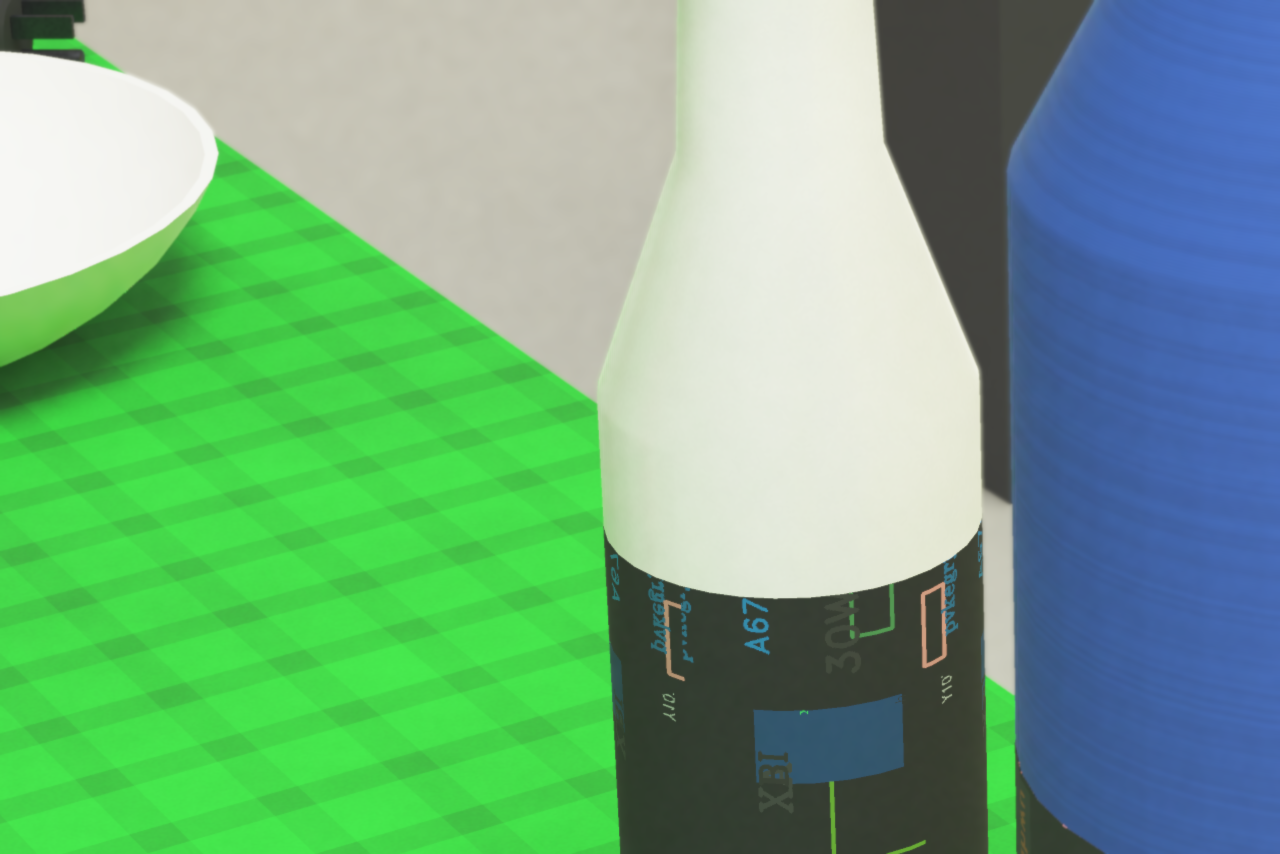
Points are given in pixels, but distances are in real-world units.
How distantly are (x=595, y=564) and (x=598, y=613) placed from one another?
0.92 inches

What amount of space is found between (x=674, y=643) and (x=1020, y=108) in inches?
90.81

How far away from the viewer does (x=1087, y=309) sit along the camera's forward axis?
0.57 m

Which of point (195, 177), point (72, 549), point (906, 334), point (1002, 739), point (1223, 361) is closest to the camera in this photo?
point (1223, 361)

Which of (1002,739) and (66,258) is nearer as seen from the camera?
(1002,739)

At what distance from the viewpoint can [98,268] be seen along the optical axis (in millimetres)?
1107

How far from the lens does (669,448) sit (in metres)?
0.76

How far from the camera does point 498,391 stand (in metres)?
1.13

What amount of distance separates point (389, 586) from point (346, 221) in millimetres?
2640

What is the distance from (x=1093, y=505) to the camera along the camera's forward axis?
1.916 ft

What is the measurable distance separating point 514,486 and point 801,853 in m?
0.31

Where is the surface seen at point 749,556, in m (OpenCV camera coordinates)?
(0.017, 0.020, 0.759)

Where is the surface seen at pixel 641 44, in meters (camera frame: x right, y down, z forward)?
(0.001, -0.307, 3.993)

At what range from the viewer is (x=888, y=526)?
2.493ft

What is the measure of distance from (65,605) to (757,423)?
31.8 cm

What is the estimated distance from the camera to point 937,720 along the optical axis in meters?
0.78

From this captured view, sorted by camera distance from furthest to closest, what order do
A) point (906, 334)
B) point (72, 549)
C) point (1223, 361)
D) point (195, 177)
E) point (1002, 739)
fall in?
point (195, 177)
point (72, 549)
point (1002, 739)
point (906, 334)
point (1223, 361)

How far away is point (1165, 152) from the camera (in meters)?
0.57

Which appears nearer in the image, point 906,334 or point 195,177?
point 906,334

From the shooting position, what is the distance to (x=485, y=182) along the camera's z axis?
372.6cm

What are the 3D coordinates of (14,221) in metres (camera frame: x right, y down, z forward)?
(-0.153, -0.050, 1.214)

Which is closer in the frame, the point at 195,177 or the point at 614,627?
the point at 614,627

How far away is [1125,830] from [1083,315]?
0.214 ft
